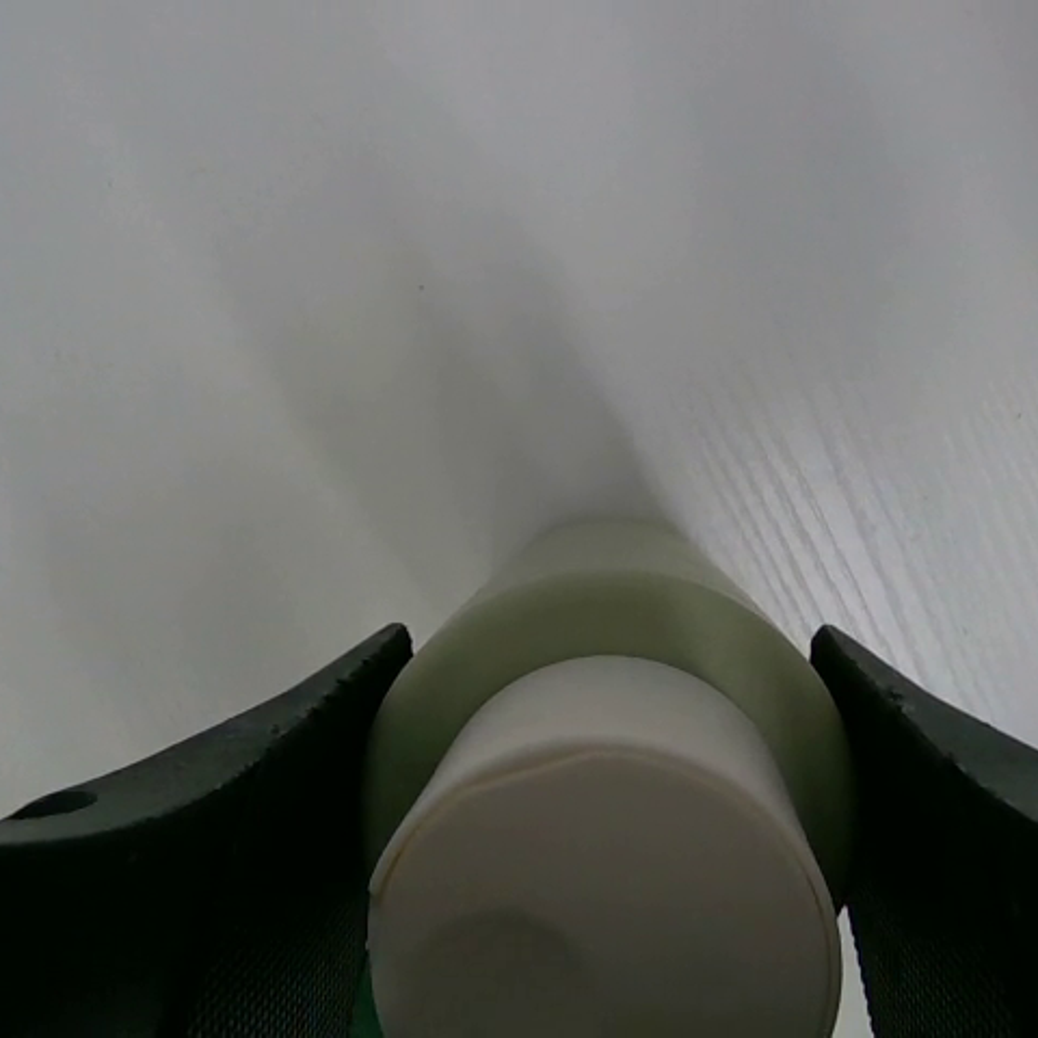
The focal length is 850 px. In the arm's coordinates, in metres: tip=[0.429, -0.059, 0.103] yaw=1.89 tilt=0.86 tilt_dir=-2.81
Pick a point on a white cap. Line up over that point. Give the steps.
White cap: pixel (597, 870)
Going straight down, the gripper lands at: (612, 640)
Error right in the image ≈ 0.001 m
Error up in the image ≈ -0.011 m
Image right, in the arm's axes = (cos(yaw), sin(yaw)) = (cos(1.89), sin(1.89)) = (-0.314, 0.949)
Image up, in the arm's axes = (-sin(yaw), cos(yaw)) = (-0.949, -0.314)
Move = error right × image right + error up × image up = 0.001 × (-0.314, 0.949) + (-0.011) × (-0.949, -0.314) = (0.010, 0.004) m
New position = tip + move = (0.429, -0.059) + (0.010, 0.004) = (0.439, -0.055) m
Length of the move = √(0.010² + 0.004²) = 0.011 m
Already lined up (within 0.02 m)? 0.011 < 0.02, so yes
